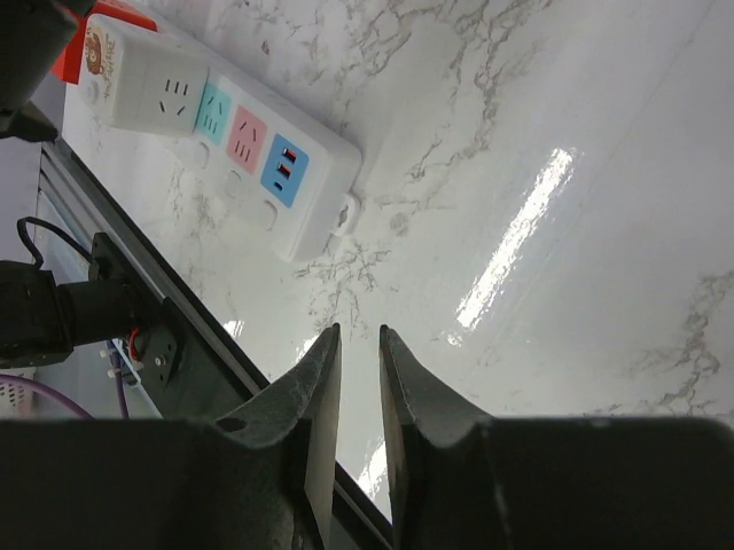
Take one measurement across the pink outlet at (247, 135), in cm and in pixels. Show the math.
Physical span ~ 3.2 cm
Opposite edges: (240, 163), (253, 116)
Span in the image = sqrt((253 - 240)**2 + (163 - 116)**2) = 49 px
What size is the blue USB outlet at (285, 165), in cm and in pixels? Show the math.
Physical span ~ 3.3 cm
Opposite edges: (275, 196), (293, 144)
Span in the image = sqrt((293 - 275)**2 + (196 - 144)**2) = 55 px
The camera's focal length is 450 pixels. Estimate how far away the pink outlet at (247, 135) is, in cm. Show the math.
Depth = focal length * physical span / span in the image = 450 * 3.2 / 49 = 29.4 cm
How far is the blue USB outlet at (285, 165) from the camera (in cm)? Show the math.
Depth = focal length * physical span / span in the image = 450 * 3.3 / 55 = 27.0 cm
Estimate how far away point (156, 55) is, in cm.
27.2
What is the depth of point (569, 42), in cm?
19.0
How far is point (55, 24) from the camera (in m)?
0.146
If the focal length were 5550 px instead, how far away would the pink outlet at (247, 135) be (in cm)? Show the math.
Depth = focal length * physical span / span in the image = 5550 * 3.2 / 49 = 362.4 cm
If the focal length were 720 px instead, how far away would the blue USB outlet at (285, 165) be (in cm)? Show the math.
Depth = focal length * physical span / span in the image = 720 * 3.3 / 55 = 43.2 cm
